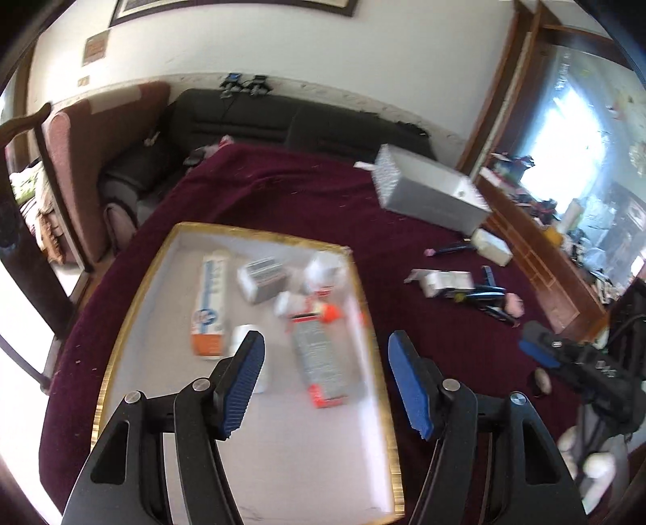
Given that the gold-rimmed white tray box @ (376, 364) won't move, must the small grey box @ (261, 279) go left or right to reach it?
right
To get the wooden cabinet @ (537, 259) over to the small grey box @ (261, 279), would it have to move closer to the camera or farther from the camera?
closer
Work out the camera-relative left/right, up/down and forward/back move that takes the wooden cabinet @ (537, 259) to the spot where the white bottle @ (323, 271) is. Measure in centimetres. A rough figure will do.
left by 101 cm, down by 7 cm, back by 59 cm
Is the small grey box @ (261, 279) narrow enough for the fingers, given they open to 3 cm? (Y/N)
N
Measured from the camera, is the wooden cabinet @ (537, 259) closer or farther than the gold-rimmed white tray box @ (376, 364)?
farther
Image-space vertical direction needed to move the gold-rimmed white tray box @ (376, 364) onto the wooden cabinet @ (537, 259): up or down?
up
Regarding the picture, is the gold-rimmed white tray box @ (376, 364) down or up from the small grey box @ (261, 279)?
down
